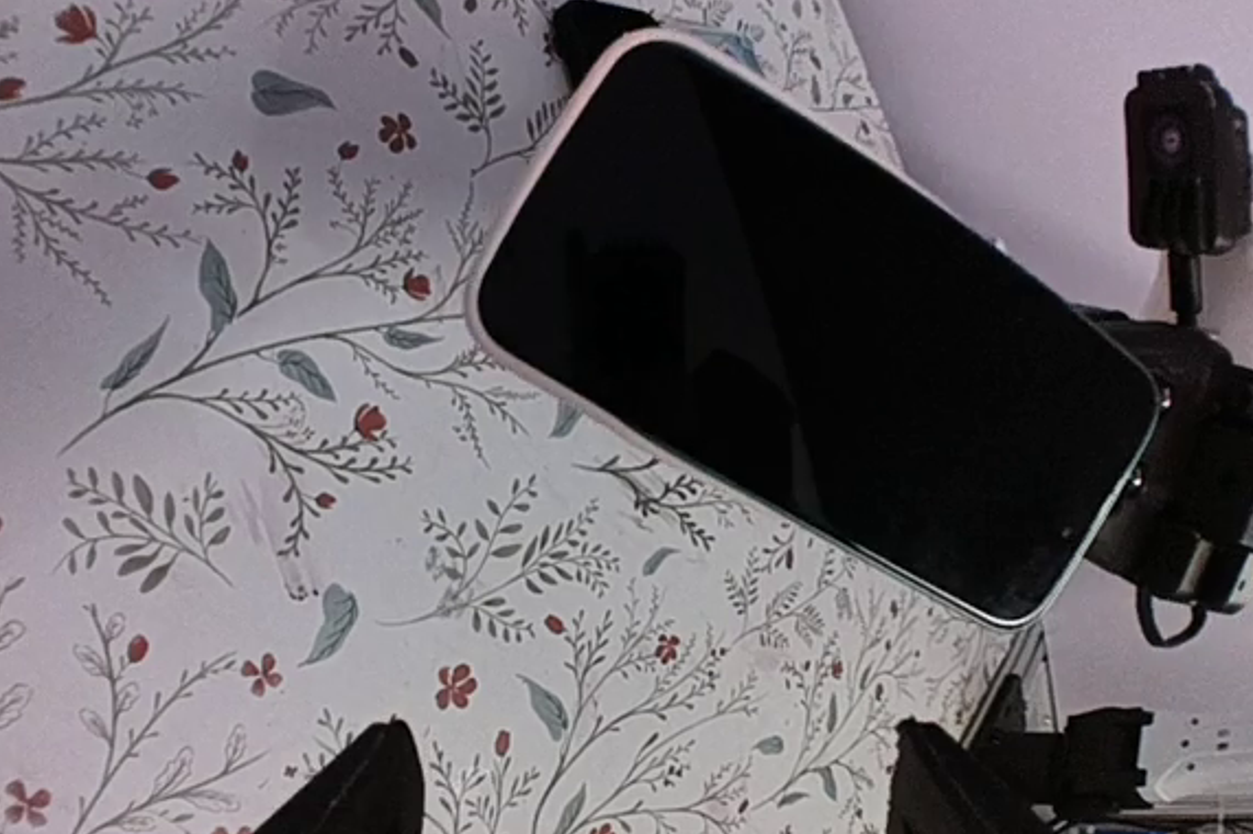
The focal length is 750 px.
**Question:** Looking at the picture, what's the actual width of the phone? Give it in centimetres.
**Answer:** 7.1

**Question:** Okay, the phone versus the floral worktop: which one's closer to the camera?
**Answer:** phone

